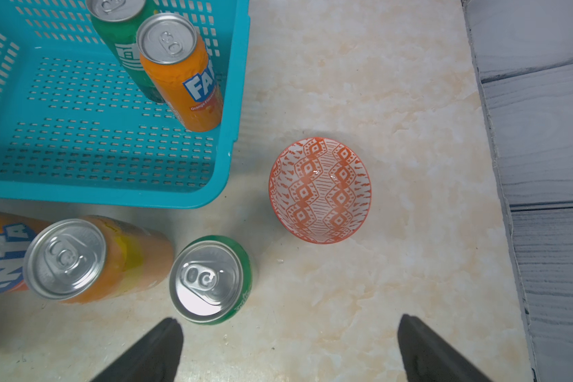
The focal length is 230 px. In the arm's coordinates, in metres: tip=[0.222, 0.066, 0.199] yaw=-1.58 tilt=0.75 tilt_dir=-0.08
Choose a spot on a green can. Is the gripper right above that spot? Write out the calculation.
Green can: pixel (210, 277)
Spot straight below the gripper: (282, 282)
Gap right in the image ≈ -0.056 m
Gap up in the image ≈ 0.011 m
Image right, in the arm's axes = (cos(yaw), sin(yaw)) = (cos(-1.58), sin(-1.58)) = (-0.009, -1.000)
Image up, in the arm's axes = (-sin(yaw), cos(yaw)) = (1.000, -0.009)
Move = gap right · image right + gap up · image up = -0.056 · (-0.009, -1.000) + 0.011 · (1.000, -0.009) = (0.012, 0.056) m
New position = tip + move = (0.222, 0.066) + (0.012, 0.056) = (0.234, 0.122) m
Length of the move = √(0.012² + 0.056²) = 0.057 m
Lined up (within 0.02 m)? 0.057 ≥ 0.02, so no
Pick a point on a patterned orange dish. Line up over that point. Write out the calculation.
Patterned orange dish: pixel (319, 182)
Spot straight below the gripper: (282, 282)
Gap right in the image ≈ 0.047 m
Gap up in the image ≈ 0.114 m
Image right, in the arm's axes = (cos(yaw), sin(yaw)) = (cos(-1.58), sin(-1.58)) = (-0.009, -1.000)
Image up, in the arm's axes = (-sin(yaw), cos(yaw)) = (1.000, -0.009)
Move = gap right · image right + gap up · image up = 0.047 · (-0.009, -1.000) + 0.114 · (1.000, -0.009) = (0.114, -0.048) m
New position = tip + move = (0.222, 0.066) + (0.114, -0.048) = (0.336, 0.018) m
Length of the move = √(0.114² + (-0.048)²) = 0.124 m
Lined up before moving (within 0.02 m)? 0.124 ≥ 0.02, so no
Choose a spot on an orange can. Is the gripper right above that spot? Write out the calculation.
Orange can: pixel (174, 57)
Spot straight below the gripper: (282, 282)
Gap right in the image ≈ -0.104 m
Gap up in the image ≈ 0.188 m
Image right, in the arm's axes = (cos(yaw), sin(yaw)) = (cos(-1.58), sin(-1.58)) = (-0.009, -1.000)
Image up, in the arm's axes = (-sin(yaw), cos(yaw)) = (1.000, -0.009)
Move = gap right · image right + gap up · image up = -0.104 · (-0.009, -1.000) + 0.188 · (1.000, -0.009) = (0.189, 0.102) m
New position = tip + move = (0.222, 0.066) + (0.189, 0.102) = (0.411, 0.168) m
Length of the move = √(0.189² + 0.102²) = 0.215 m
Lined up (within 0.02 m)? 0.215 ≥ 0.02, so no
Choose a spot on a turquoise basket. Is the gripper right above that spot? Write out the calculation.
Turquoise basket: pixel (69, 137)
Spot straight below the gripper: (282, 282)
Gap right in the image ≈ -0.281 m
Gap up in the image ≈ 0.166 m
Image right, in the arm's axes = (cos(yaw), sin(yaw)) = (cos(-1.58), sin(-1.58)) = (-0.009, -1.000)
Image up, in the arm's axes = (-sin(yaw), cos(yaw)) = (1.000, -0.009)
Move = gap right · image right + gap up · image up = -0.281 · (-0.009, -1.000) + 0.166 · (1.000, -0.009) = (0.169, 0.280) m
New position = tip + move = (0.222, 0.066) + (0.169, 0.280) = (0.391, 0.346) m
Length of the move = √(0.169² + 0.280²) = 0.327 m
Lined up (within 0.02 m)? 0.327 ≥ 0.02, so no
